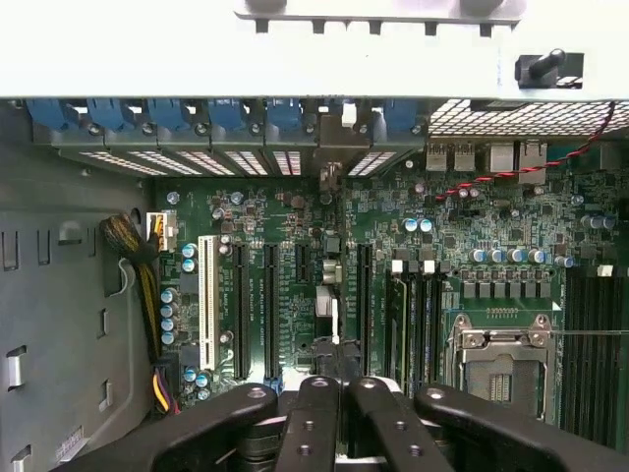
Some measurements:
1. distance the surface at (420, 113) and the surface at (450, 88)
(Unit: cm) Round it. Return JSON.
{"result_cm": 3}
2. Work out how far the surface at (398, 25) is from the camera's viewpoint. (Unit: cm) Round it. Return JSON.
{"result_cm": 27}
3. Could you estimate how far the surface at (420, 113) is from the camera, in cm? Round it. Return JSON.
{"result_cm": 14}
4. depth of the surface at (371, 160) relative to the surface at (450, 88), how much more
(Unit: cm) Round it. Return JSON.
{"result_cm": 8}
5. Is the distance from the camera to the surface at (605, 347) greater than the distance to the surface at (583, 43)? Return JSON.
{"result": true}
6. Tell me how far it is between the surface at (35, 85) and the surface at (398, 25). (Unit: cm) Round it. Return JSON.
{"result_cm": 24}
